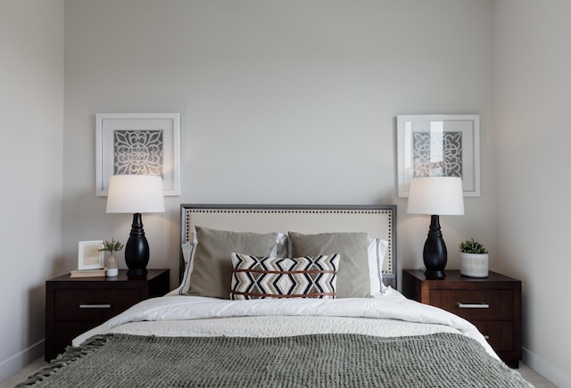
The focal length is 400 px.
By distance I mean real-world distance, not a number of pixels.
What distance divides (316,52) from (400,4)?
0.77 meters

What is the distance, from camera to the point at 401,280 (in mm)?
3148

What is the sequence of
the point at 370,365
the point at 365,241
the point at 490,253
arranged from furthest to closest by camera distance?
the point at 490,253, the point at 365,241, the point at 370,365

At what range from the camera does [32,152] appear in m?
2.90

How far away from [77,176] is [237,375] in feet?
8.51

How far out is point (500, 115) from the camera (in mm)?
3102

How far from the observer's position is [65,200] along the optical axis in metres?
3.24

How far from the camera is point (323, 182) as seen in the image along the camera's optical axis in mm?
3182

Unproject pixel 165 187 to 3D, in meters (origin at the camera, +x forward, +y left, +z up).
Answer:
(3.19, 0.96, 0.05)

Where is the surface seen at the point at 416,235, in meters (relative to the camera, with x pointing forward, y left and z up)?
(3.17, -1.03, -0.33)

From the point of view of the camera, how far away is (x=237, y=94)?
3.22 meters

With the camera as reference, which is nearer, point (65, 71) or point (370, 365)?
point (370, 365)

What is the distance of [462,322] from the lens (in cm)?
194

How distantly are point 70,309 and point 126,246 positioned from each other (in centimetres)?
54

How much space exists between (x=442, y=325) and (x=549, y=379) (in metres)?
1.22

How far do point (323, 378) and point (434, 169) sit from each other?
2316 millimetres

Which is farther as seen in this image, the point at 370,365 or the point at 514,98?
the point at 514,98

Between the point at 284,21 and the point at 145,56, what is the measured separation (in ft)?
3.79

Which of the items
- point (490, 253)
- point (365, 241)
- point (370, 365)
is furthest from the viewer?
point (490, 253)

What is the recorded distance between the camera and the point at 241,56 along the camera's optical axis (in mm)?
3223

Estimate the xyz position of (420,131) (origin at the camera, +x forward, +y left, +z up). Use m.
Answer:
(3.15, -1.06, 0.49)

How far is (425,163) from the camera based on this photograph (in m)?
3.16

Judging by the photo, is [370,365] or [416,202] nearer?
[370,365]
